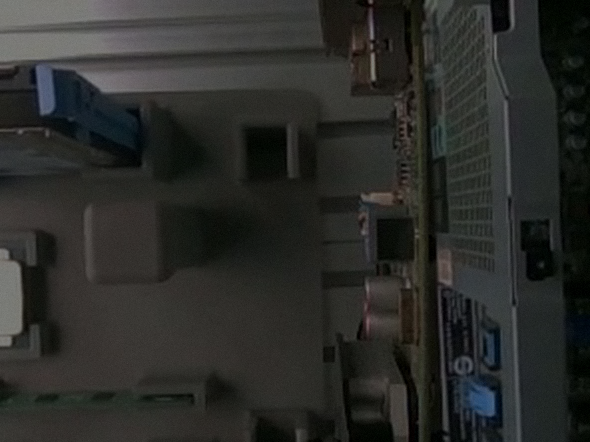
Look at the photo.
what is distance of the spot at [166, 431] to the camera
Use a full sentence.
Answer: From the viewpoint of this photo, the spot at [166, 431] is 41.5cm away.
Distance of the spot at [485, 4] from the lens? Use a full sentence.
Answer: In camera coordinates, the spot at [485, 4] has a depth of 27.4cm.
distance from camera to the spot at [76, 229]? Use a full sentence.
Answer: Along the camera's viewing axis, the spot at [76, 229] is 41.8cm out.
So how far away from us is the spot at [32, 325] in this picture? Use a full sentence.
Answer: The z-distance from the camera to the spot at [32, 325] is 40.6cm.
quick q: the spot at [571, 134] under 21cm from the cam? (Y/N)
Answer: N
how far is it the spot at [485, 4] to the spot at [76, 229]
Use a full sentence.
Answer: The spot at [485, 4] and the spot at [76, 229] sit about 24.4cm from each other.
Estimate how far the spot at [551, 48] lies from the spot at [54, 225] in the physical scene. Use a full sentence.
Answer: As the crow flies, the spot at [54, 225] to the spot at [551, 48] is 27.3cm.
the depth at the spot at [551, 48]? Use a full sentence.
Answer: Seen from the camera, the spot at [551, 48] lies at a depth of 39.7cm.
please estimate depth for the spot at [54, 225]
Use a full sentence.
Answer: The distance from the camera to the spot at [54, 225] is 41.8cm.
